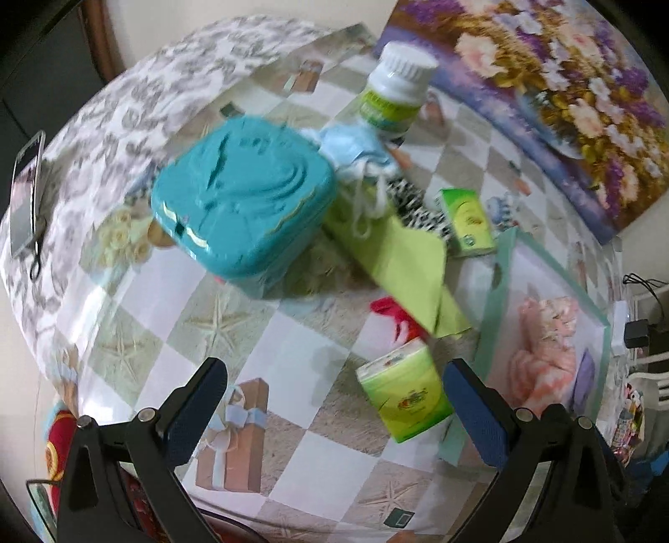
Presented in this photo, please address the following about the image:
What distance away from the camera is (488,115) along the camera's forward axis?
11.61 inches

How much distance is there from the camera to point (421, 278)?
0.15 m

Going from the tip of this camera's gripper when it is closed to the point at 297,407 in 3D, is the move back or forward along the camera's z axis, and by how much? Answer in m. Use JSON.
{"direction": "forward", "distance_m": 0.038}

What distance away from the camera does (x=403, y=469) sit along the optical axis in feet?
0.54

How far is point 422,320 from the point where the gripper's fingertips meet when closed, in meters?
0.06

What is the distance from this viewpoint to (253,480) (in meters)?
0.14

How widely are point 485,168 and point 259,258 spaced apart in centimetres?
31.2

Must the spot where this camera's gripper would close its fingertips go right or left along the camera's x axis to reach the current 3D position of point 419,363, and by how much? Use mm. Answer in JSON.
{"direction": "right", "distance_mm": 53}

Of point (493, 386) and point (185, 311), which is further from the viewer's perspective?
point (493, 386)

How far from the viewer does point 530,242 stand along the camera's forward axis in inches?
8.42

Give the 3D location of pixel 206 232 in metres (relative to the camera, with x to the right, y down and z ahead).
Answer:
(-0.054, -0.023, 0.098)

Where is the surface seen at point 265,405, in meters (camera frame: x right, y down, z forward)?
(-0.048, 0.085, 0.165)

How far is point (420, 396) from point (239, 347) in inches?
5.05

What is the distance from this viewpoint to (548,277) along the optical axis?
23.7 cm

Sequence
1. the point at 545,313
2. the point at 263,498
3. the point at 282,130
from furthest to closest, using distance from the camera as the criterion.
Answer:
the point at 545,313, the point at 263,498, the point at 282,130

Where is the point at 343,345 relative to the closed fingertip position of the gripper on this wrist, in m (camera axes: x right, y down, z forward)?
(0.008, 0.008, 0.054)

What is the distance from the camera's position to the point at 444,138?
0.857 ft

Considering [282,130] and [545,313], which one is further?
[545,313]

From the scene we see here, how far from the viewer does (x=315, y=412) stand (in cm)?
16.9

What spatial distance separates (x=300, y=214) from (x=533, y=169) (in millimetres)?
422

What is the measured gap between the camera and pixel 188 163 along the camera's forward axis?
4.01 inches

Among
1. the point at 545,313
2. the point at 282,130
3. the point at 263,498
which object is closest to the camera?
the point at 282,130

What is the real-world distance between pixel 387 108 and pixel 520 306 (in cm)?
24.0

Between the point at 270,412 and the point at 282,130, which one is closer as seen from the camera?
the point at 282,130

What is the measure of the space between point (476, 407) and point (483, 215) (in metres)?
0.20

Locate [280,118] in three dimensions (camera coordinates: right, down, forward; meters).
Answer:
(-0.056, -0.177, 0.224)

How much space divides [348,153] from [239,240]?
0.420 ft
